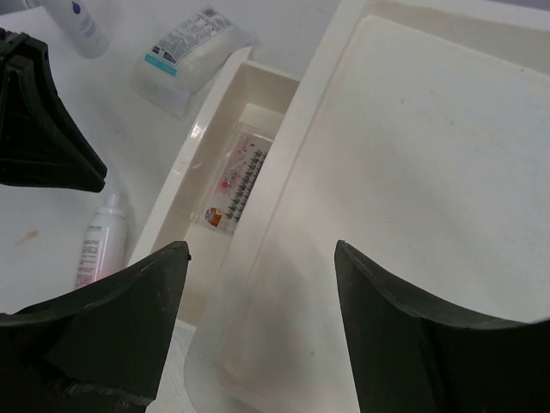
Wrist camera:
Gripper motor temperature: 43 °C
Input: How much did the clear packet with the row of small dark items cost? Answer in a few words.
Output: I can't tell its price.
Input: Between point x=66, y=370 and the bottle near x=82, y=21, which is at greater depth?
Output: The bottle near x=82, y=21.
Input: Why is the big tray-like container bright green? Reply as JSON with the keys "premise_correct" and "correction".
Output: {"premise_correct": false, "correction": "The big tray-like container is white or cream, not bright green."}
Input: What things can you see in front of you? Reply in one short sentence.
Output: I see a white tray-like container with a narrow side compartment, a small clear packet, a soft plastic package, white bottles and black gripper parts.
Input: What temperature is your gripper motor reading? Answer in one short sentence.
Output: My gripper motor is reading 43 °C.
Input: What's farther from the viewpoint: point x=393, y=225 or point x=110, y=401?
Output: Point x=393, y=225.
